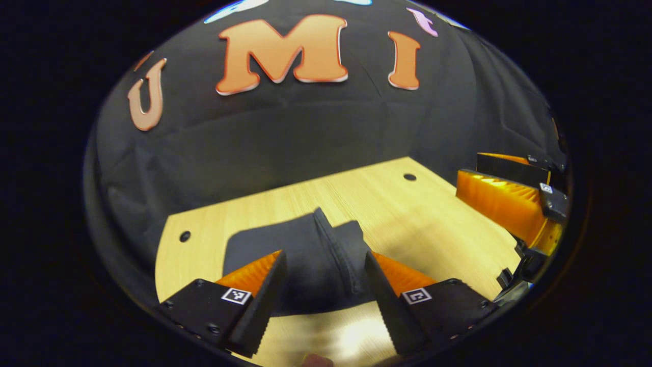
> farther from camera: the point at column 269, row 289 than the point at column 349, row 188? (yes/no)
No
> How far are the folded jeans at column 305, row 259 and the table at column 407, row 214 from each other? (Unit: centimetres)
28.1 cm
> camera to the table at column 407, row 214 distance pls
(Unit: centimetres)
38.0 cm
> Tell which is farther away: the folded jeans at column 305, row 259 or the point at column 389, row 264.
The folded jeans at column 305, row 259
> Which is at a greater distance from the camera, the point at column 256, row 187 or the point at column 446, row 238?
The point at column 256, row 187
